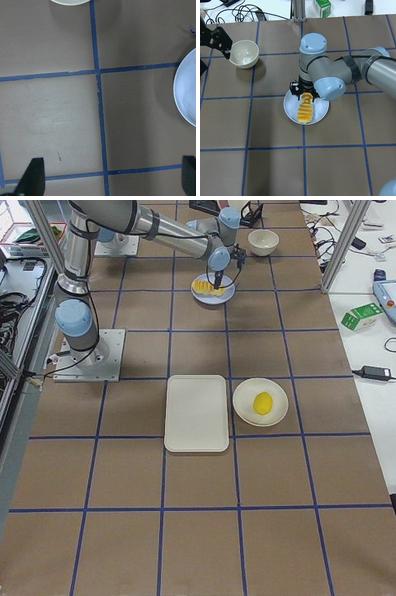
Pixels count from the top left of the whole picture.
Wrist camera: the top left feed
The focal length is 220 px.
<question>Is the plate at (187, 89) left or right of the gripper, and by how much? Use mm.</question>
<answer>193 mm to the right</answer>
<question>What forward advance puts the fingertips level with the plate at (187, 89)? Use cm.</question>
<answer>Approximately 34.7 cm</answer>
